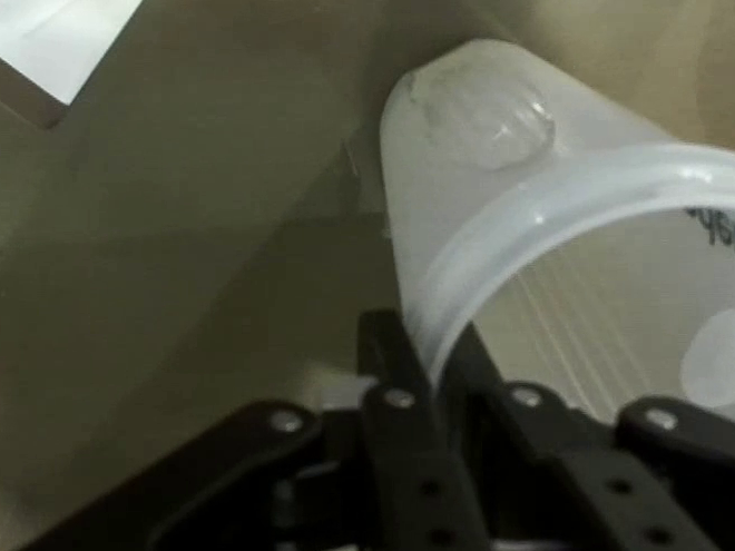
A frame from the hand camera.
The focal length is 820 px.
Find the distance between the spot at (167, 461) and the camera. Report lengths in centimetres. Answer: 10.8 centimetres
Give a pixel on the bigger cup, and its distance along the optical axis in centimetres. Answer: (575, 195), 15.1 centimetres
